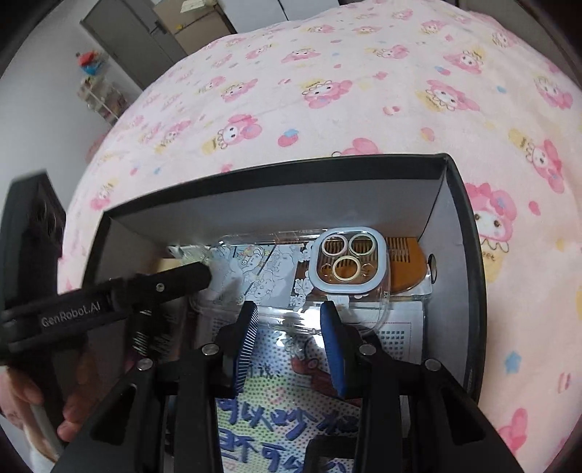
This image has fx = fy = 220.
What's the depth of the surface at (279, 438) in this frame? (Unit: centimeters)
11.2 centimeters.
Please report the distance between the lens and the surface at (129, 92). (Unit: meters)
1.564 meters.
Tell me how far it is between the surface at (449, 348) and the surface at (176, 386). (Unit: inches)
4.7 inches.
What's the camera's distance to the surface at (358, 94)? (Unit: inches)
9.8 inches.
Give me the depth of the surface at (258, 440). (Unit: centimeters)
11.6 centimeters.
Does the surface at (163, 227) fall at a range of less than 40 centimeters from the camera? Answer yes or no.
Yes.
